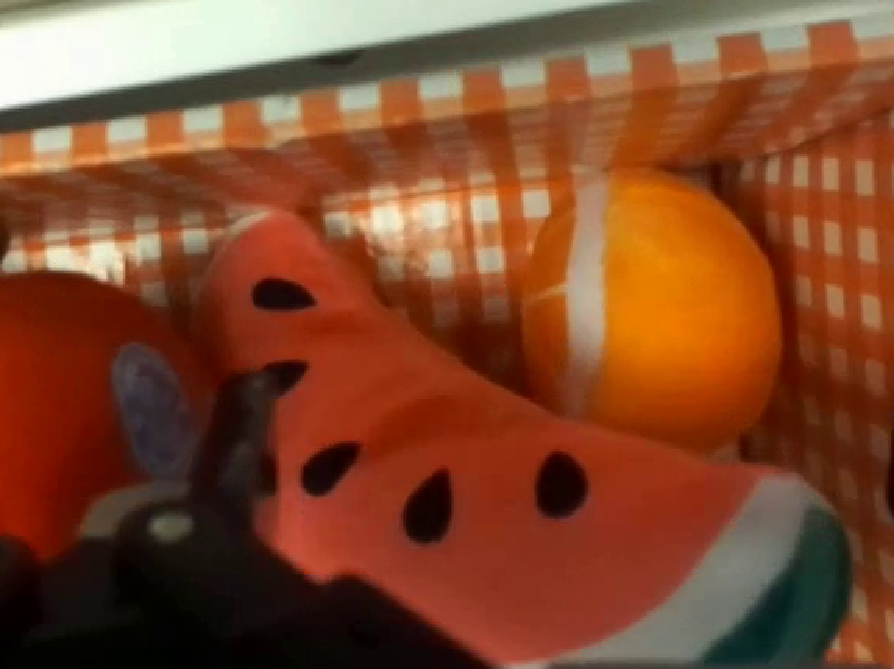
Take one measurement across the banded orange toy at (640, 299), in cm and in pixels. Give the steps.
Physical size ≈ 4.8 cm
Edge pixels: (524, 267), (782, 340)
Size in the image = √((782 − 524)² + (340 − 267)²) = 268 px
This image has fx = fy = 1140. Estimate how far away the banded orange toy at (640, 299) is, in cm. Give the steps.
Depth = focal length × physical size / size in the image = 1140 × 4.8 / 268 = 20.4 cm
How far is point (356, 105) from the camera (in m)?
0.148
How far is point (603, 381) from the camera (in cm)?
20.2
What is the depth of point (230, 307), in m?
0.213
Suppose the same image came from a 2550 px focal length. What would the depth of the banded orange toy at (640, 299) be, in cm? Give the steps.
Depth = focal length × physical size / size in the image = 2550 × 4.8 / 268 = 45.7 cm
